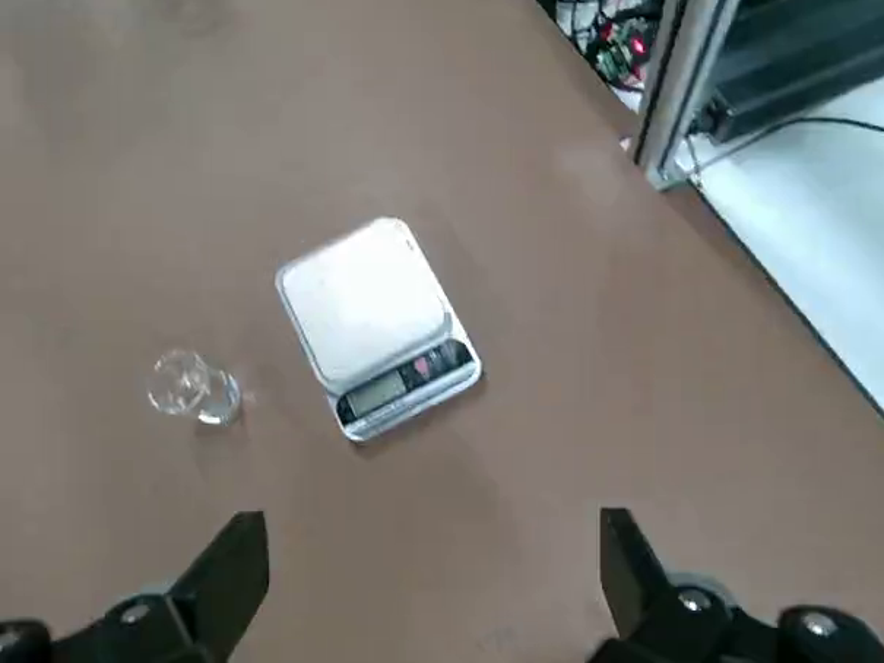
Distance from the claw tips to the silver pan at (376, 324) is estimated at 410 mm.
